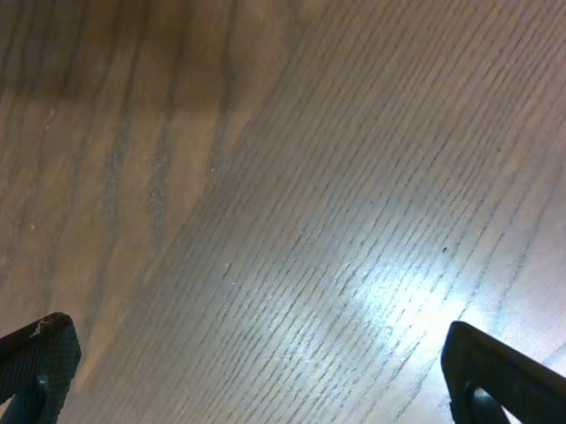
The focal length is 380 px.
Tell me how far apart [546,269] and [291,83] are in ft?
0.542

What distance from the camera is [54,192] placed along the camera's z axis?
6.75 inches

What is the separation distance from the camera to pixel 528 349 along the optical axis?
22.3 cm

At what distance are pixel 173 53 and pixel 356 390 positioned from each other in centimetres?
19.9

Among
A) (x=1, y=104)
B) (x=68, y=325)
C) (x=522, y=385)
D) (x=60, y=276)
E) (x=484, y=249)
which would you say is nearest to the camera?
(x=522, y=385)

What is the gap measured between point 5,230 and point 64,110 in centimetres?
6.6

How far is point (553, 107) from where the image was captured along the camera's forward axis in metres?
0.188

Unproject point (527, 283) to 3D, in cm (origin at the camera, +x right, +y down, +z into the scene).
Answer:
(12.9, 3.8, 21.2)

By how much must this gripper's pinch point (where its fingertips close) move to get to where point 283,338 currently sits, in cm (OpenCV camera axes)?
(0.7, 3.3, 11.0)

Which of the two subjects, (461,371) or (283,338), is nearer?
(461,371)

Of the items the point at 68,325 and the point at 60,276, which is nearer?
the point at 68,325

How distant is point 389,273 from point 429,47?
0.109 metres

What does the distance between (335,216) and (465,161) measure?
0.220 ft

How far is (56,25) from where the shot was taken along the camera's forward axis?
15.4 cm

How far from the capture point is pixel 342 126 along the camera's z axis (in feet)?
0.589

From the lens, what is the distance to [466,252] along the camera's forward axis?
0.203m

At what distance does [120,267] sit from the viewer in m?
0.185

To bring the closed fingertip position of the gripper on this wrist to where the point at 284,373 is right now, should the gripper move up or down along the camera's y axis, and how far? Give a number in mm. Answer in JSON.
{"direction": "down", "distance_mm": 55}

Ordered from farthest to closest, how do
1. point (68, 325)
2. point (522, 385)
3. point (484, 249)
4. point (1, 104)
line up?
point (484, 249) > point (1, 104) > point (68, 325) > point (522, 385)

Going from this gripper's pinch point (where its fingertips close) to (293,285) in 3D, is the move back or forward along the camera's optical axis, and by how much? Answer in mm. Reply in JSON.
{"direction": "forward", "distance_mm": 103}

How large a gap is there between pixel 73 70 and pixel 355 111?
127 millimetres

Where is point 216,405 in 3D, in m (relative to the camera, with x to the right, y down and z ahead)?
(-0.038, 0.109, 0.212)

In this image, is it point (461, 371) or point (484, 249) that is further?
point (484, 249)

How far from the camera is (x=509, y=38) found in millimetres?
177

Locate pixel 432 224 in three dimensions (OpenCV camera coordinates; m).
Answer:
(0.074, 0.006, 0.197)

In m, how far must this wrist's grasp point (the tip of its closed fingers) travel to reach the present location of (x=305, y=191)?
0.103

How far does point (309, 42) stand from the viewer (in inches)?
6.62
